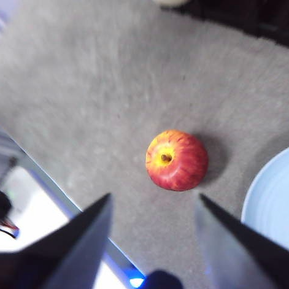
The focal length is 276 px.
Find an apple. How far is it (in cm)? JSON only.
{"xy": [177, 159], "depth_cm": 30.9}
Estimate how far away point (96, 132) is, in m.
0.460
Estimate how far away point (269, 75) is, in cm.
35.4
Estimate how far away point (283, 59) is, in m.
0.351
